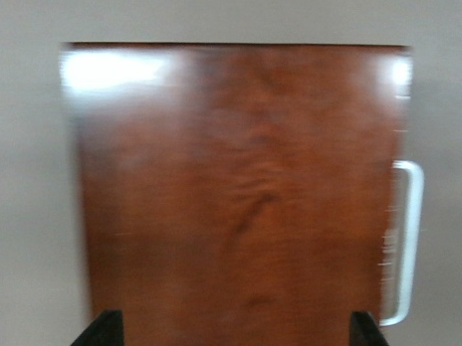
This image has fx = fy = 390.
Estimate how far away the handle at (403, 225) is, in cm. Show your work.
Actual size ≈ 23.3 cm
Endpoints: (396, 323), (409, 161)
Size in the image = sqrt((409 - 396)^2 + (323 - 161)^2) = 163 px
Depth = focal length * actual size / size in the image = 390 * 23.3 / 163 = 55.7 cm
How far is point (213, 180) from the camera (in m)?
0.306
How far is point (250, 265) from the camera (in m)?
0.320
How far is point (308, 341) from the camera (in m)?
0.333
